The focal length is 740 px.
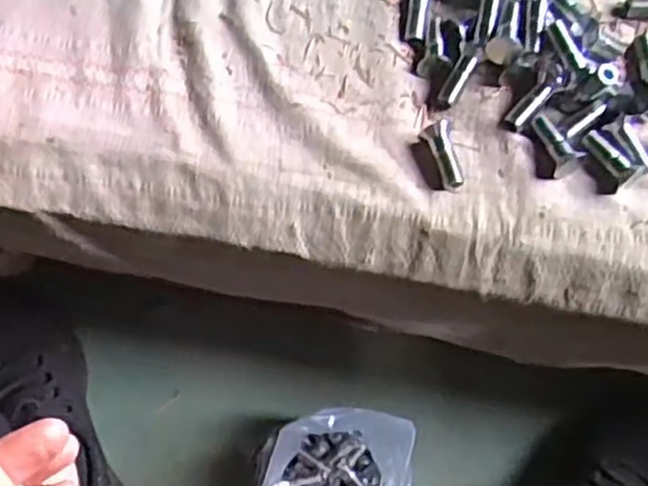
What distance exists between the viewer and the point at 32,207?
0.407m

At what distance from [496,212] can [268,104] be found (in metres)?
0.139

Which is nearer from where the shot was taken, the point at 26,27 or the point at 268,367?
the point at 26,27

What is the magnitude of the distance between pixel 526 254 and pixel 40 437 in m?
0.260

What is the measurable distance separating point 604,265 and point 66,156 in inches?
11.67

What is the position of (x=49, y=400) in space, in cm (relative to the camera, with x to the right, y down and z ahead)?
(-21.4, 12.3, 57.8)

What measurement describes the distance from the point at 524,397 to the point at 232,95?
38.5 centimetres

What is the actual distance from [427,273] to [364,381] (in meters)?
0.286

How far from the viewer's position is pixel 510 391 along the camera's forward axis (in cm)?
64.7

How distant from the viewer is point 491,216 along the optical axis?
399 mm

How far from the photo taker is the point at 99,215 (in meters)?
0.409

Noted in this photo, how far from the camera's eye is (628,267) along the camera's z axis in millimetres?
401

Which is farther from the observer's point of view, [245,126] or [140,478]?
[140,478]

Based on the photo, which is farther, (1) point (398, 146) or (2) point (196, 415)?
(2) point (196, 415)

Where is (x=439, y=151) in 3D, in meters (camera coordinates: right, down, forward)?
(0.062, -0.049, 0.401)

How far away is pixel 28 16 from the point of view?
1.397ft

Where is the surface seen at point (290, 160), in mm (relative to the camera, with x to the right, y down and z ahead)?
(-18, -45, 402)

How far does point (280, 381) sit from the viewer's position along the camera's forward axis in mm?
682

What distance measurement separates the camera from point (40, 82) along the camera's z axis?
413 millimetres

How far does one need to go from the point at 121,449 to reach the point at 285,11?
41.7cm

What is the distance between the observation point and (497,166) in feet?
1.338
